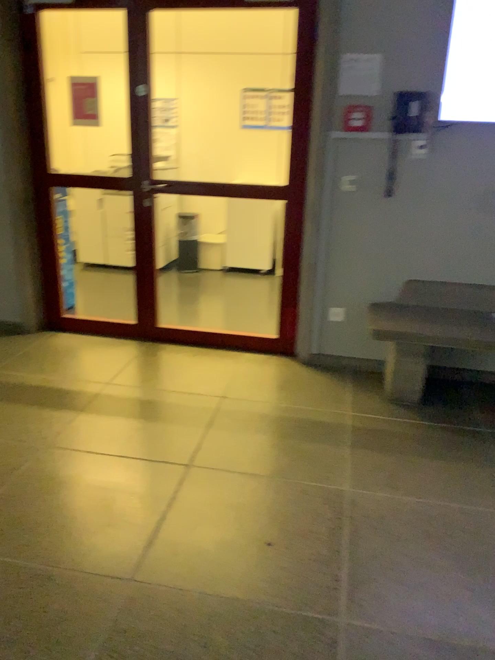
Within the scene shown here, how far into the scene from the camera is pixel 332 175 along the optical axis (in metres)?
3.18

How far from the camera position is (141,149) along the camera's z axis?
345 cm

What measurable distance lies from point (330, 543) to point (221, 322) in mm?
2112

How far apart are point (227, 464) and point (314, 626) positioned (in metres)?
0.90

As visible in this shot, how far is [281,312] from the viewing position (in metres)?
3.65

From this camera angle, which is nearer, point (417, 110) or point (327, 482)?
point (327, 482)

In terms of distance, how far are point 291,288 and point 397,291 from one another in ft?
2.18

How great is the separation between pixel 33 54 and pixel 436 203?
262 cm

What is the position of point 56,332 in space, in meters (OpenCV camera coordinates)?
(-1.34, 0.07, 3.87)

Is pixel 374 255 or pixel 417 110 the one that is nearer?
pixel 417 110

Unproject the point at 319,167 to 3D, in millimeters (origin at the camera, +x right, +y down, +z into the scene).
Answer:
(426, -903, 3186)

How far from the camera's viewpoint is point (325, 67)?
9.97 feet

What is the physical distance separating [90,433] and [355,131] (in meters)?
2.15

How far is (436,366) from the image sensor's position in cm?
337

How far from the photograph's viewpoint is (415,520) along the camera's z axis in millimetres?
2129

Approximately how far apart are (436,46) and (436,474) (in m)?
2.17

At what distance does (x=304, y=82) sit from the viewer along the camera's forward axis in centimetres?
317

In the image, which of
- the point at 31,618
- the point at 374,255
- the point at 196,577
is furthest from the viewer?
the point at 374,255

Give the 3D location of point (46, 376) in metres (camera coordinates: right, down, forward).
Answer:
(-1.17, 0.31, 3.20)

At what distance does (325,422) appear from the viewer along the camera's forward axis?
282cm

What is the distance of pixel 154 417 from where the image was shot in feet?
9.20

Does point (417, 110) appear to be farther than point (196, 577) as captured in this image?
Yes

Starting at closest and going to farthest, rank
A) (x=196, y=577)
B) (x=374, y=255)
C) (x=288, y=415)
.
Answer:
(x=196, y=577), (x=288, y=415), (x=374, y=255)
